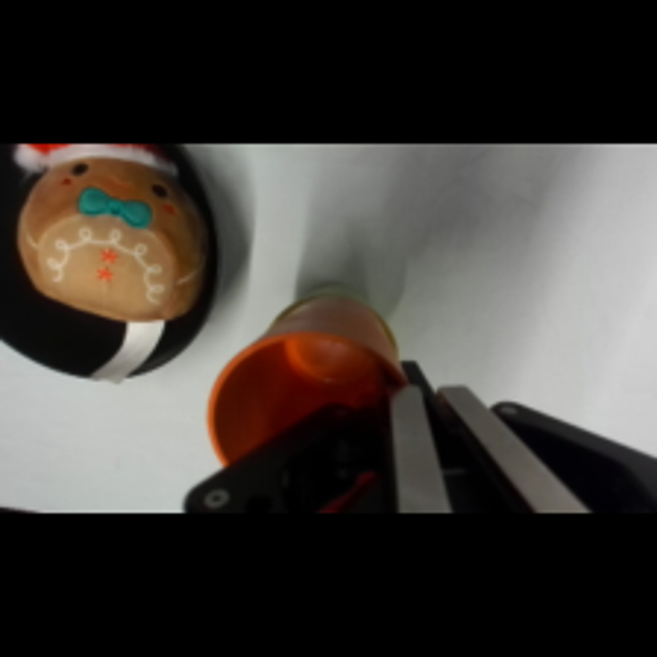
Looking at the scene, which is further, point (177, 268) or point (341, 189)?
point (341, 189)

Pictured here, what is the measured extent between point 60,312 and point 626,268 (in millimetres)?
407

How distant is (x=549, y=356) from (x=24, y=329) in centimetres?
38.0

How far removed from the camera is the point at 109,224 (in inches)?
7.40

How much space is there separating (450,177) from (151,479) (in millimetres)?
364

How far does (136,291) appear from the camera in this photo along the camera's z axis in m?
0.20

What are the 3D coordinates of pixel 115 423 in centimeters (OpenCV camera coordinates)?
(-19.1, 8.2, 31.8)

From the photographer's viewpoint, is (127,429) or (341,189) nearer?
(341,189)

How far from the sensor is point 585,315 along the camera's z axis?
0.27m

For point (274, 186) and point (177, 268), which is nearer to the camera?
point (177, 268)

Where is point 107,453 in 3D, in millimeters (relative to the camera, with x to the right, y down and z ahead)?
(-206, 112, 328)

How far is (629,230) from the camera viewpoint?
0.811 ft

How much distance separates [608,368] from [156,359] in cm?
33.7

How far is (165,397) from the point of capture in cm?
30.7

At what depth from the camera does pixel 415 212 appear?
25.0 centimetres

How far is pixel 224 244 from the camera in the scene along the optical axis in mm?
263

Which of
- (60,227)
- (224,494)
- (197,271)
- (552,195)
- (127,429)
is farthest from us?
(127,429)

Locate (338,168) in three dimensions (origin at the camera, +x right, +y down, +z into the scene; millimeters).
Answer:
(6, -113, 243)

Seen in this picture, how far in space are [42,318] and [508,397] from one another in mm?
355

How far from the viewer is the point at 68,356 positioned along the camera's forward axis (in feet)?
0.79

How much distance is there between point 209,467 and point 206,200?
242 millimetres

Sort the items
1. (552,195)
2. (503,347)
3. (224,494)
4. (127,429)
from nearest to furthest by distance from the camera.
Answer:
1. (224,494)
2. (552,195)
3. (503,347)
4. (127,429)

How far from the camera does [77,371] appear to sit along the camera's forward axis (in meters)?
0.23
